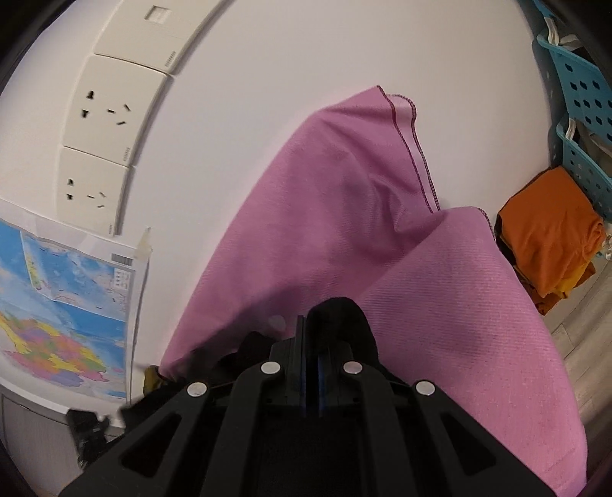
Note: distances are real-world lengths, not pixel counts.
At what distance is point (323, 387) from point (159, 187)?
22.3 centimetres

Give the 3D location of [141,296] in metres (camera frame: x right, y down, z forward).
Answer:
(-0.250, 0.051, 0.289)

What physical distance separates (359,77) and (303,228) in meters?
0.155

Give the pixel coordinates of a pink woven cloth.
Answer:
[325,213]

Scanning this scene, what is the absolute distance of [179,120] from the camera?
151mm

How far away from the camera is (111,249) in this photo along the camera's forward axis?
8.49 inches

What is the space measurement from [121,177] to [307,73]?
19.4 cm

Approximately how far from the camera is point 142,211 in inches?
7.93

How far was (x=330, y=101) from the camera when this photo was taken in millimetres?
174

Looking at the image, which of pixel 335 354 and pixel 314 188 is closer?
pixel 335 354

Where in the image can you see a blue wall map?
(57, 290)

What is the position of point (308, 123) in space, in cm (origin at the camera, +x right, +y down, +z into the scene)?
(0.0, -11.9, 17.8)

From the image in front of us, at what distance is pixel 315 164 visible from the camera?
0.200 m

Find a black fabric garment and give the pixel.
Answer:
(340, 321)

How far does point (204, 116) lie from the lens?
15.6 centimetres

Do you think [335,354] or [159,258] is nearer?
[335,354]

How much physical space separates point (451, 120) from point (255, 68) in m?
0.218

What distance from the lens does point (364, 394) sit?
6.6 cm

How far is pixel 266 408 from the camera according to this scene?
0.067m

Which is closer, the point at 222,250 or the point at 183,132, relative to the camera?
the point at 183,132
